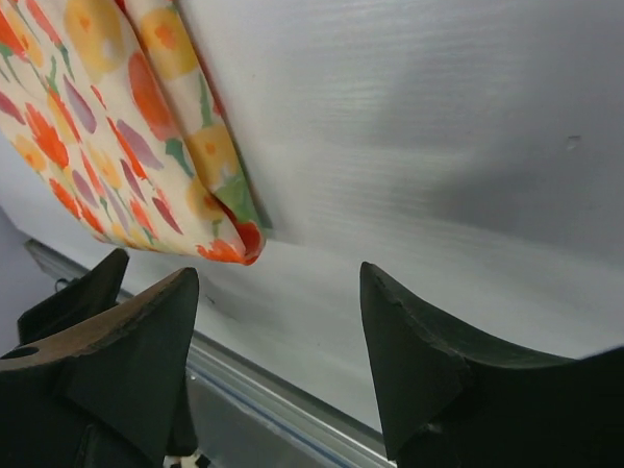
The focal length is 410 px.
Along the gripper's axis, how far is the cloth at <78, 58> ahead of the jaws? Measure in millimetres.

85

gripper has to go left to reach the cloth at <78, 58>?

yes

